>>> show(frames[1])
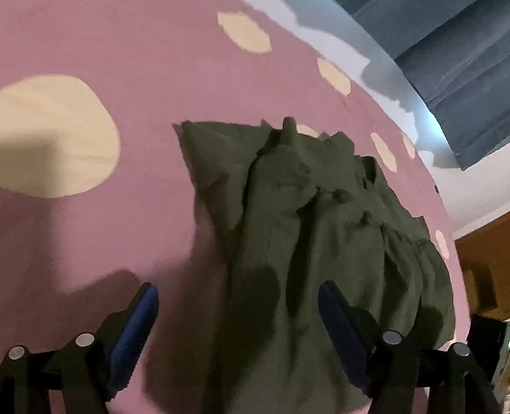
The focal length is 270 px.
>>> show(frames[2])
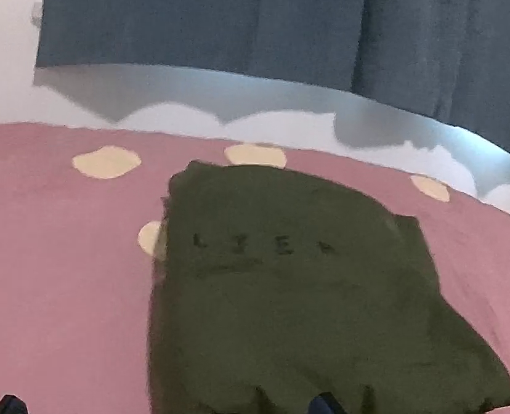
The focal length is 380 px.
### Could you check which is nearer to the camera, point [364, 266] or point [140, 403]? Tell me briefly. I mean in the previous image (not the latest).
Point [140, 403] is closer.

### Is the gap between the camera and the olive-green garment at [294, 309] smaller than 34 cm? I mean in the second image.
yes

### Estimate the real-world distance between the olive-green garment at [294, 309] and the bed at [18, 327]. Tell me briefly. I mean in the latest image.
I get 19.6 cm.

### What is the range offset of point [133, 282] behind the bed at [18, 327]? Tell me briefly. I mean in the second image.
It's 8.1 cm farther away.

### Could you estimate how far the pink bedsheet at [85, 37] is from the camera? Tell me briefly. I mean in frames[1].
Close to 15.8 cm.

